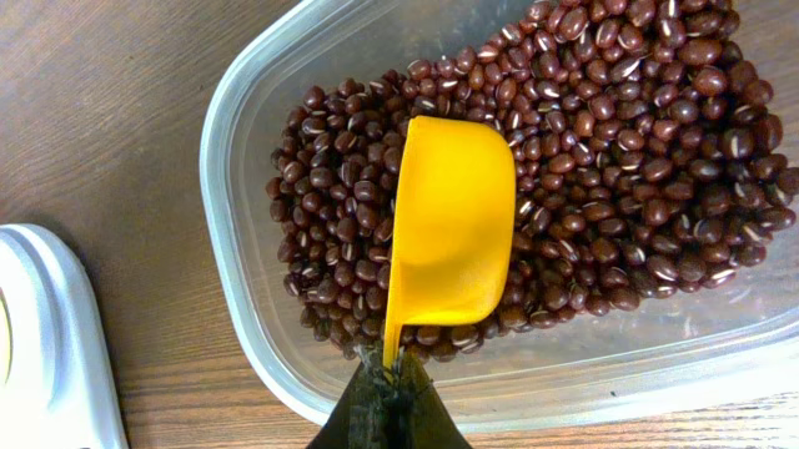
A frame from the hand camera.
offset from gripper axis to the scale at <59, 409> - left by 21.7 centimeters and down by 14.5 centimeters
claw alignment to the orange-yellow scoop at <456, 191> - right by 1.5 centimeters and up by 3.6 centimeters
the orange-yellow scoop distance along gripper axis - 2.5 centimeters
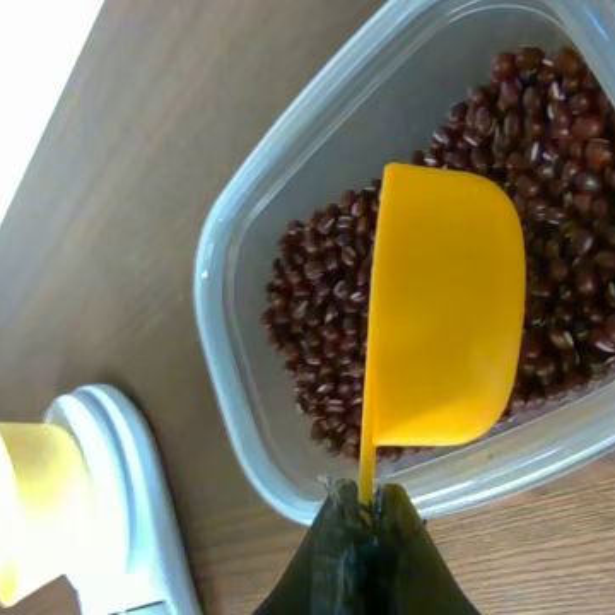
offset from gripper axis to the orange-yellow plastic scoop - right by 1.3 centimeters and up by 3.1 centimeters
the orange-yellow plastic scoop distance along gripper axis - 2.1 centimeters
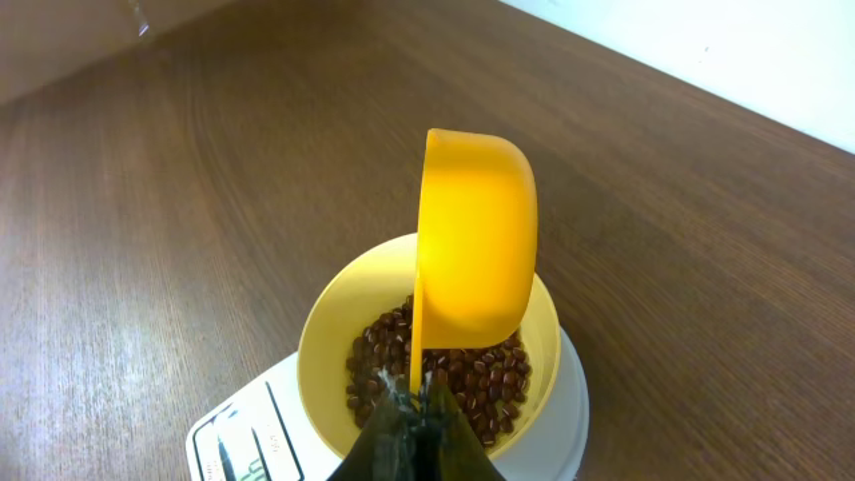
offset from gripper axis to the scale at <254, 441> - left by 9.8 centimeters and down by 13.7 centimeters
the orange-yellow plastic scoop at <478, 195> distance along gripper axis - 2.6 centimeters
